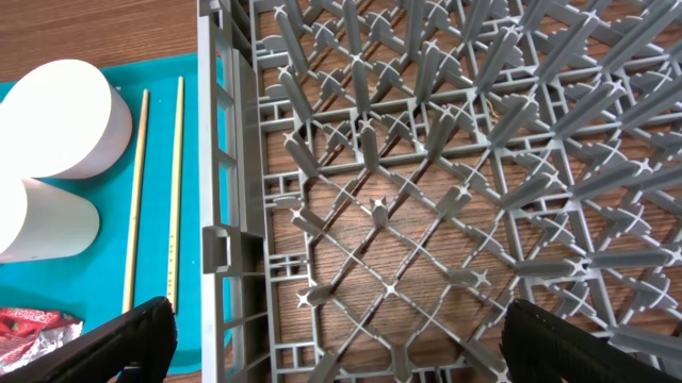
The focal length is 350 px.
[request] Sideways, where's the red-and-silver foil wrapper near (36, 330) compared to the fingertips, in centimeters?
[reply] About 27.2 centimeters left, I think.
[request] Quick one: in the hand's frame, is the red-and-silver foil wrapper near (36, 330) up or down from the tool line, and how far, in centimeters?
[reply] The gripper should go 17.2 centimeters down.
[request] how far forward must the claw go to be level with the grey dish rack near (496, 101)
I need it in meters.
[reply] Roughly 0.237 meters.
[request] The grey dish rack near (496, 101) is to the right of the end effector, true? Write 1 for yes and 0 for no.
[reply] 1
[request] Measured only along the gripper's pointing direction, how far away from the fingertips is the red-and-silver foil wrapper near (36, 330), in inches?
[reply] Roughly 6.1 inches ahead of the tips.
